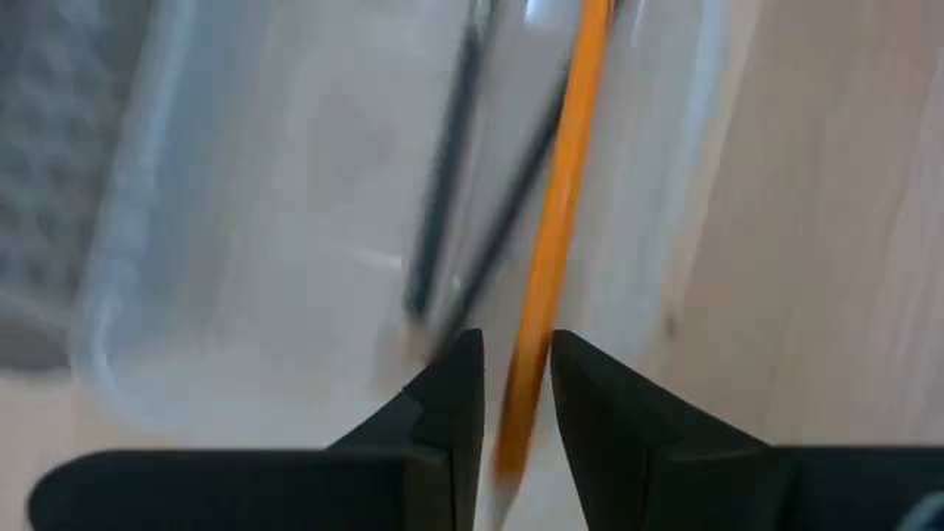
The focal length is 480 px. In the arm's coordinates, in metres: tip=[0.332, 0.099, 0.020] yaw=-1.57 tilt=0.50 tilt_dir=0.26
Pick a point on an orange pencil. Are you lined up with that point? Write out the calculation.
Orange pencil: pixel (549, 263)
Where the gripper would land: (520, 353)
Offset right in the image ≈ 0.007 m
Offset up in the image ≈ 0.020 m
Image right, in the arm's axes = (cos(yaw), sin(yaw)) = (cos(-1.57), sin(-1.57)) = (0.001, -1.000)
Image up, in the arm's axes = (-sin(yaw), cos(yaw)) = (1.000, 0.001)
Move = offset right × image right + offset up × image up = 0.007 × (0.001, -1.000) + 0.020 × (1.000, 0.001) = (0.020, -0.007) m
Goal = tip + move = (0.332, 0.099) + (0.020, -0.007) = (0.352, 0.092) m
Distance to move = √(0.020² + (-0.007)²) = 0.021 m
Lined up (within 0.02 m)? 0.021 ≥ 0.02, so no
